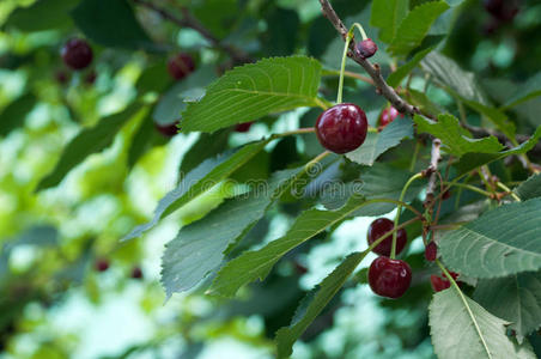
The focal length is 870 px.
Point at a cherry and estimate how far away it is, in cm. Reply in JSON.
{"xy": [341, 127], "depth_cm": 32.4}
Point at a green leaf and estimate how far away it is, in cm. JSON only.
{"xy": [199, 183], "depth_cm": 34.9}
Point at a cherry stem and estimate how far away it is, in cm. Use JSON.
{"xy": [399, 210], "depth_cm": 34.6}
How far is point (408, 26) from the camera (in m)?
0.371
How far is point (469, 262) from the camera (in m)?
0.302
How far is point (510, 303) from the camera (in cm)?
31.9
